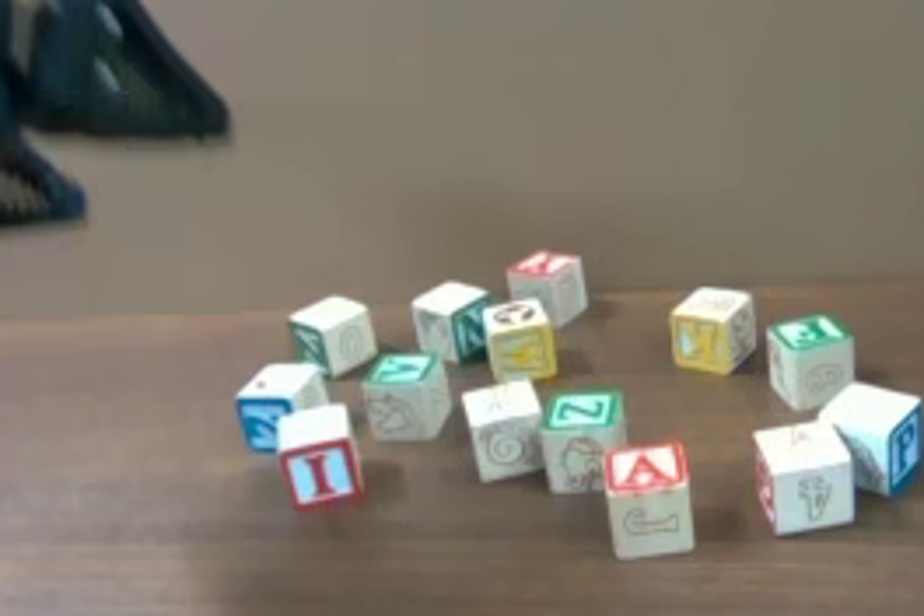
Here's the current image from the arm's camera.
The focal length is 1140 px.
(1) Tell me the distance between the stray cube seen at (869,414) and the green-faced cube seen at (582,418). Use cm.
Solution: Around 11.4 cm.
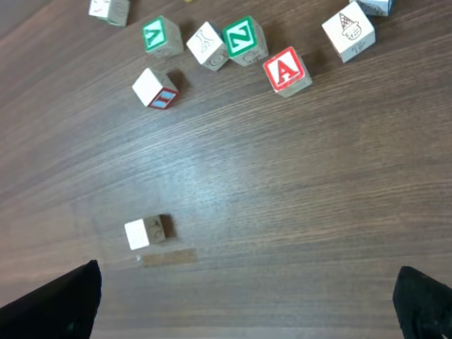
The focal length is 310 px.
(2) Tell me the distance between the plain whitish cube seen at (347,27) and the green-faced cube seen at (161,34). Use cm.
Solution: Around 18.5 cm.
